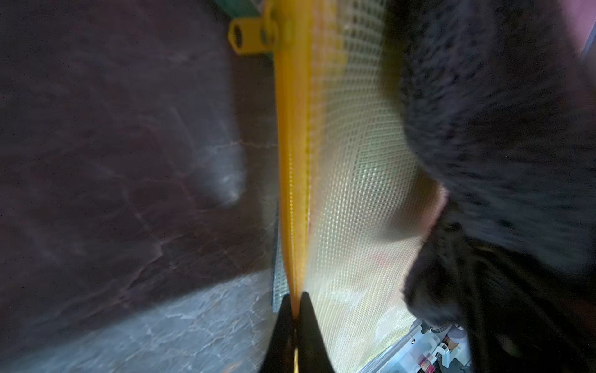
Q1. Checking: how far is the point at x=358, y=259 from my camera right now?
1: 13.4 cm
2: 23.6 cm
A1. 1

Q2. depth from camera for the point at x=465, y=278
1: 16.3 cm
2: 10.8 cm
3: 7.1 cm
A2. 2

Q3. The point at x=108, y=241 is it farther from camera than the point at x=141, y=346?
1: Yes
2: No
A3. 2

